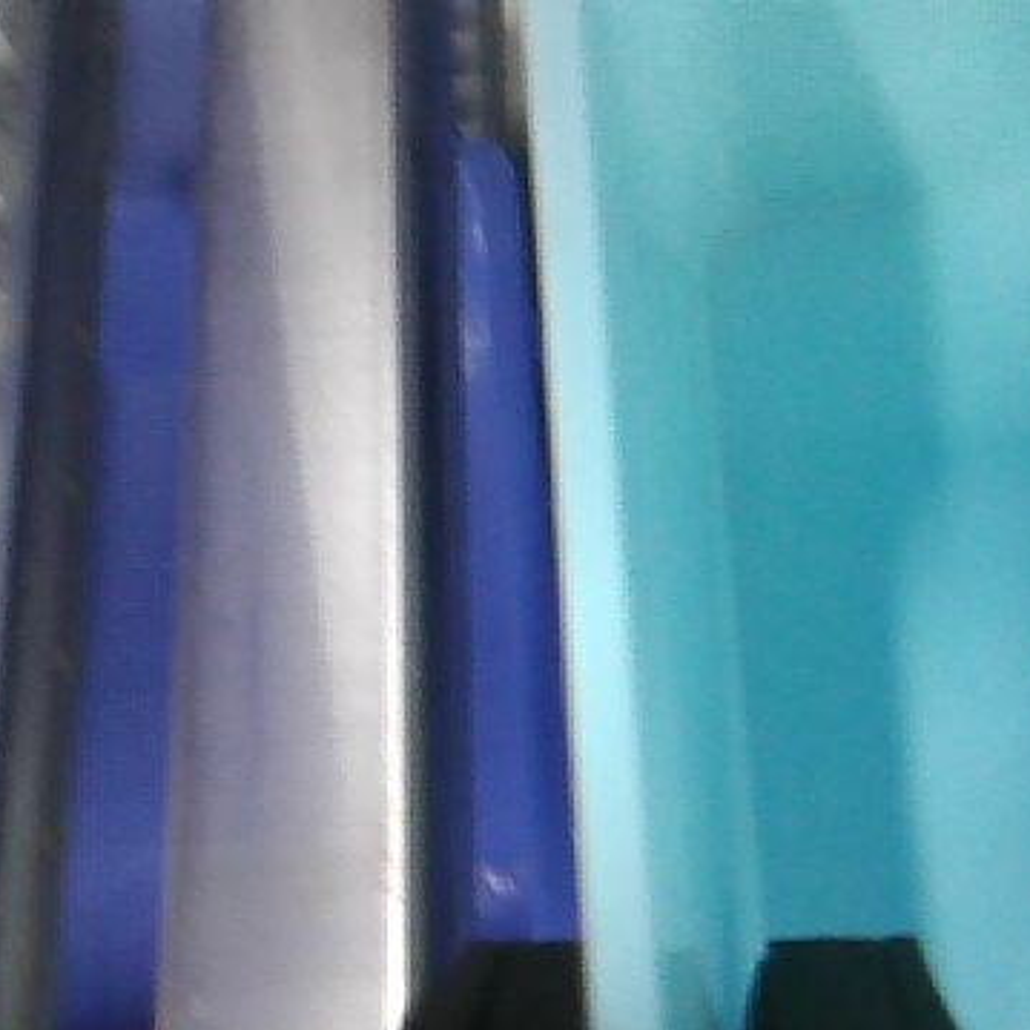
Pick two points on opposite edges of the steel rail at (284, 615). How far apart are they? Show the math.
Real span ≈ 3.4 cm
Opposite edges: (188, 611), (405, 621)
Span in pixels = √((405 − 188)² + (621 − 611)²) = 217 px
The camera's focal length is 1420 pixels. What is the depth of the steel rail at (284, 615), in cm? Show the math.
Distance from the camera = focal length × real span / span in pixels = 1420 × 3.4 / 217 = 22.2 cm
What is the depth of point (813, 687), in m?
0.208
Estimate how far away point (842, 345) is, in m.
0.215
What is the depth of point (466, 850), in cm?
23.3
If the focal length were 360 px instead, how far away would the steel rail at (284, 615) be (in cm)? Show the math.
Distance from the camera = focal length × real span / span in pixels = 360 × 3.4 / 217 = 5.6 cm
